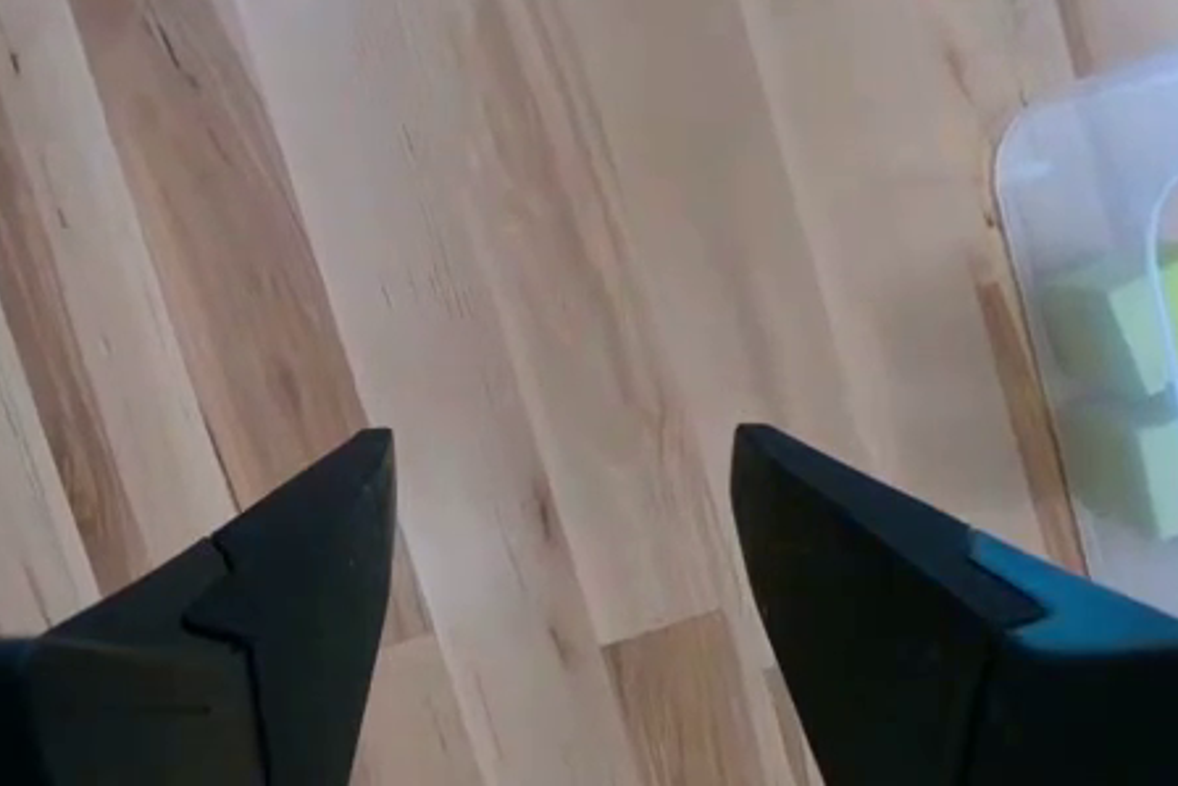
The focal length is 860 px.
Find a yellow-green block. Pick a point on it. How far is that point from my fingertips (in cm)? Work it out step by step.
Where the fingertips would meet: at (575, 458), depth ≈ 10.9 cm
Yellow-green block: at (1097, 298), depth ≈ 21.7 cm
Forward = object depth - fingertip depth = 21.7 - 10.9 = 10.8 cm
Right of the fingertips ≈ 14.5 cm
Down from the fingertips ≈ -2.2 cm
Total distance = √(forward² + right² + down²) = √(10.8² + 14.5² + (-2.2)²) = 18.2 cm
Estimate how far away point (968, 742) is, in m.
0.06
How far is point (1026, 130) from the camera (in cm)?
24.4
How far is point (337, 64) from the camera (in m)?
0.24
